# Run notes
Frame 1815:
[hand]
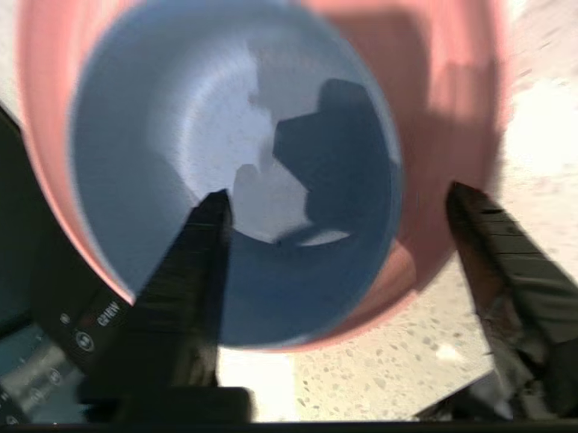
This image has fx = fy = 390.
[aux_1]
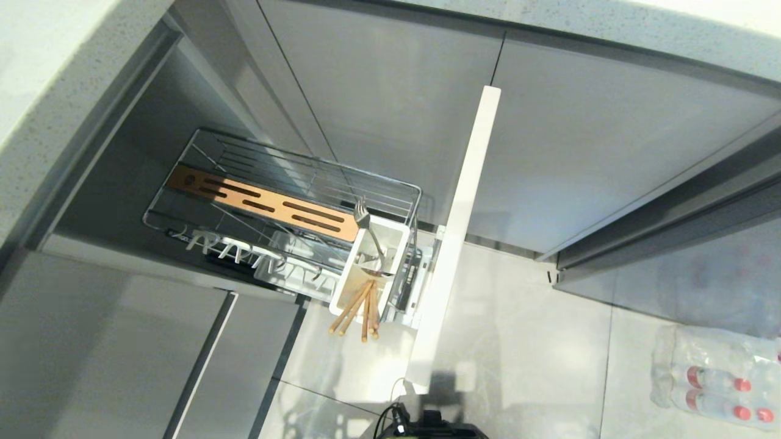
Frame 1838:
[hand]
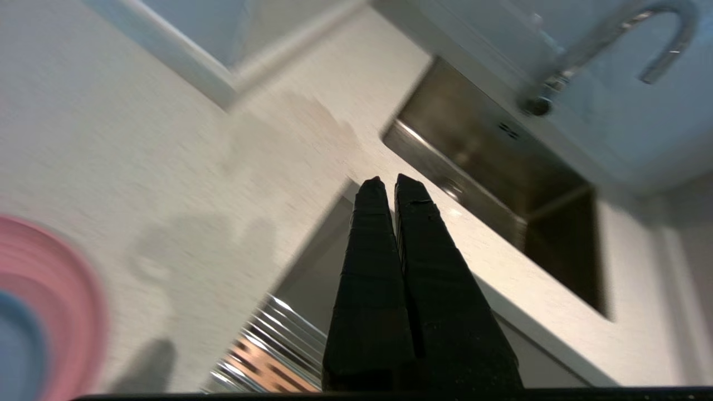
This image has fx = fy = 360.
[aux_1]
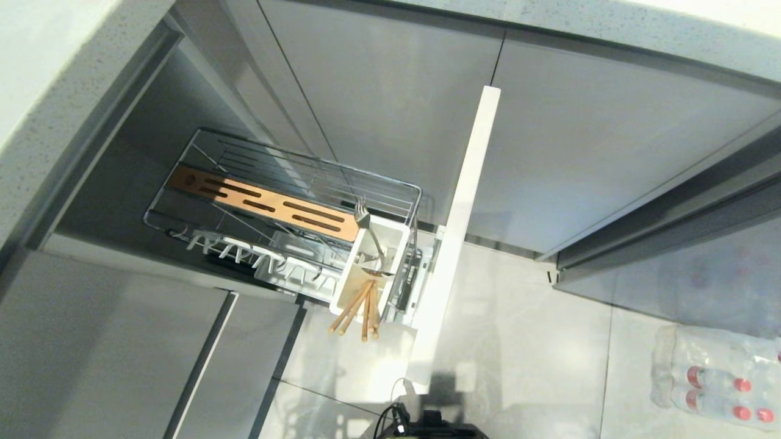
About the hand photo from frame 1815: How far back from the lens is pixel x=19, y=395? It's 28.4 centimeters away.
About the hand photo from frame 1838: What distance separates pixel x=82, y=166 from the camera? Somewhere near 35.0 centimeters.
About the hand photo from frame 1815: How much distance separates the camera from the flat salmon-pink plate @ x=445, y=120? That's 14.4 centimeters.
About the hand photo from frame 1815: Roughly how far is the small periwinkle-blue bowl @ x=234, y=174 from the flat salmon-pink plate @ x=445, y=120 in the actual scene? About 9.1 centimeters.
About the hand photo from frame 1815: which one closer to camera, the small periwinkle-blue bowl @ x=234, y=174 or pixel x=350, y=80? Pixel x=350, y=80, it seems.
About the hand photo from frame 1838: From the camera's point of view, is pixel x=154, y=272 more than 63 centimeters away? No
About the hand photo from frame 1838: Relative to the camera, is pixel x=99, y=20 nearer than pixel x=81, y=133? No
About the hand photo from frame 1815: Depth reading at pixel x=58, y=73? Approximately 17.8 centimeters.
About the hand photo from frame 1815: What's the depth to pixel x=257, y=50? Depth: 15.4 centimeters.
